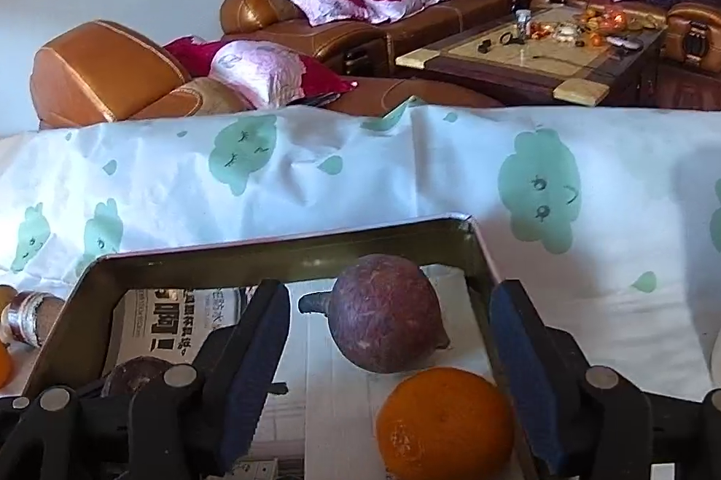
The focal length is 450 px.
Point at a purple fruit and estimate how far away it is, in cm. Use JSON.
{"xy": [383, 314], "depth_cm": 16.2}
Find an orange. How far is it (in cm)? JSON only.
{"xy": [445, 429], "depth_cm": 12.3}
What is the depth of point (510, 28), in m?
1.883
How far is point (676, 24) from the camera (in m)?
2.428
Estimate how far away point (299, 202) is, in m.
0.241
